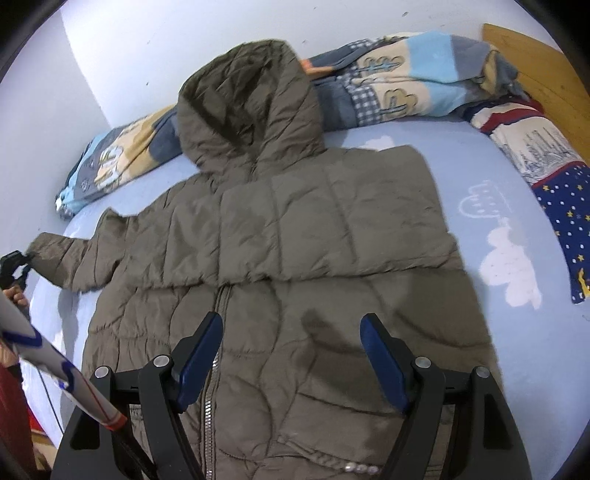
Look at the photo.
Input: The zipper at <208, 410> — depth, in centimetres? Leave out the unit.
Output: 15.8
Input: I'm trying to tell which is farther from the camera, the surface at <450, 306> or the rolled patterned blanket at <387, 92>.
Output: rolled patterned blanket at <387, 92>
Input: Okay, the surface at <391, 231> versus the surface at <430, 101>: which one's closer to the camera?
Output: surface at <391, 231>
Input: What is the depth value of the olive hooded puffer jacket at <302, 266>, in centimetres? Leave out the unit.
Output: 21.4
